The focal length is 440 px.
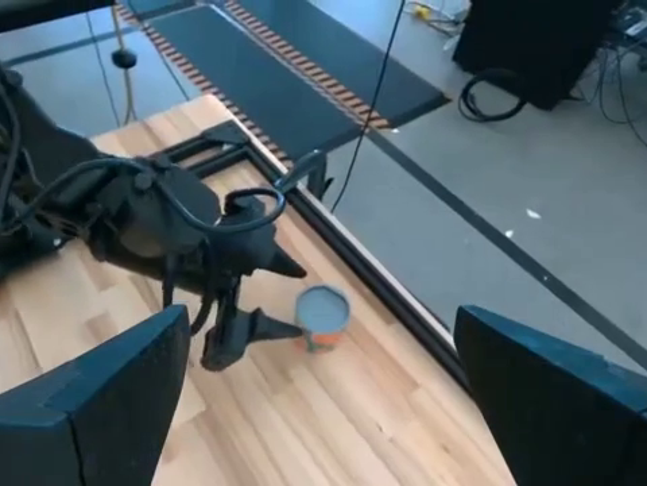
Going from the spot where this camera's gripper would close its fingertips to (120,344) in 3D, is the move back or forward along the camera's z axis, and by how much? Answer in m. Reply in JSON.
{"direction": "back", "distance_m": 0.032}

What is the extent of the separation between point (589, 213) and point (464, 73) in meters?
1.104

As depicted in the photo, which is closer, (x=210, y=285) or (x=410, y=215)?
(x=210, y=285)

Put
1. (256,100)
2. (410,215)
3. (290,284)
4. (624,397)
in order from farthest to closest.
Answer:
1. (256,100)
2. (410,215)
3. (290,284)
4. (624,397)

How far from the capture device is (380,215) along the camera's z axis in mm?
1911

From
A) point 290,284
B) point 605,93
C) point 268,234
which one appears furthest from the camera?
point 605,93

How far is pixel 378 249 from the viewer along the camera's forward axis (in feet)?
5.900

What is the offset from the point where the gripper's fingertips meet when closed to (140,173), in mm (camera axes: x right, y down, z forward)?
(-138, -71, 207)

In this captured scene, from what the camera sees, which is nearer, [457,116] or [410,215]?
[410,215]

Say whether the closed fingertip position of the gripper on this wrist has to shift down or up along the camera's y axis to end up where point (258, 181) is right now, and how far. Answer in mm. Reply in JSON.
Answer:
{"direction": "up", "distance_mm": 117}

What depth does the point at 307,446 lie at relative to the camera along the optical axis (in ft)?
1.545

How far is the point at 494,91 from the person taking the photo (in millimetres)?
2564

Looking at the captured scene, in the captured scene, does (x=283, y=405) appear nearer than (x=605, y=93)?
Yes

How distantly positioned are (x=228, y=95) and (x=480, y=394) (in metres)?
2.272

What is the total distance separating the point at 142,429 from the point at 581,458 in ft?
0.243

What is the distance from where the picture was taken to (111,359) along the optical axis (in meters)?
0.071

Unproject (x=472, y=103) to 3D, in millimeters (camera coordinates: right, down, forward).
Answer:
(799, -755, 2435)

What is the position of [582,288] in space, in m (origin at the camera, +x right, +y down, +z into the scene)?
(1.035, 0.182, 1.833)

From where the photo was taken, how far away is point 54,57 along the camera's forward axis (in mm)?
2250

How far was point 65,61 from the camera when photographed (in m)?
2.243

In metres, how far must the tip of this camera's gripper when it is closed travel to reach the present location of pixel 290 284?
0.484

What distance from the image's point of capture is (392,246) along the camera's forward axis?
71.64 inches

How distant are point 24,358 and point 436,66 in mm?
2685

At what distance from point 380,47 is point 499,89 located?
72.3 centimetres

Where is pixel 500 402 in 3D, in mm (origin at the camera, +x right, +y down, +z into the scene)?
(36, 33, 93)

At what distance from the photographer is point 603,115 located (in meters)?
2.570

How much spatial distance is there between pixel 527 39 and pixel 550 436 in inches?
106.01
